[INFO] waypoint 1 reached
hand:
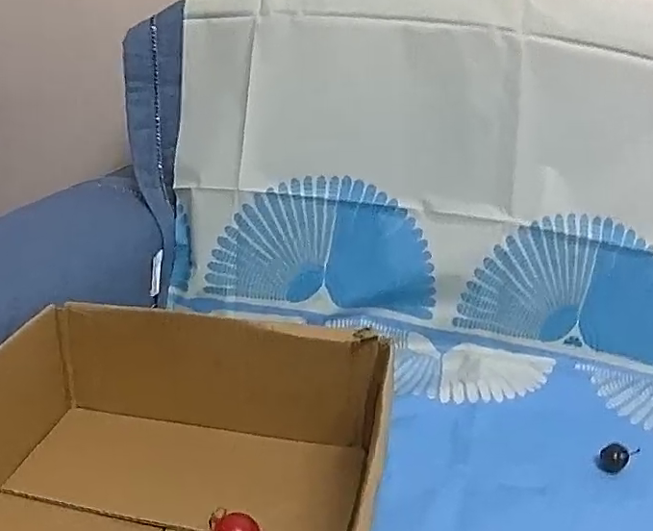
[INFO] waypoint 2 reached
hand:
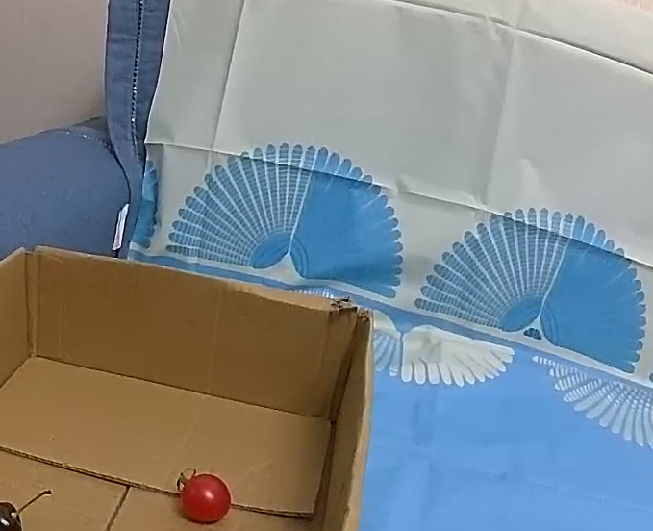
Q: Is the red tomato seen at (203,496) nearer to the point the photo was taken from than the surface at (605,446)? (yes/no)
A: yes
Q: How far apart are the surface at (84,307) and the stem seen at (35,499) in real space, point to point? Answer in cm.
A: about 18.4 cm
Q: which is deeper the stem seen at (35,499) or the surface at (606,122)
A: the surface at (606,122)
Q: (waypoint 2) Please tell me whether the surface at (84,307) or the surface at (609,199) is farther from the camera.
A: the surface at (609,199)
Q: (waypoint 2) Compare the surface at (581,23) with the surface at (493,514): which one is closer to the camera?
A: the surface at (493,514)
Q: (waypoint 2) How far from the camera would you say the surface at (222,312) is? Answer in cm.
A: about 55.6 cm
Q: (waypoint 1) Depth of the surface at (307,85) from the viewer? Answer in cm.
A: about 83.1 cm
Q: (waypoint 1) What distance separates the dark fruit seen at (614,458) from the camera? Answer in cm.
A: about 59.3 cm
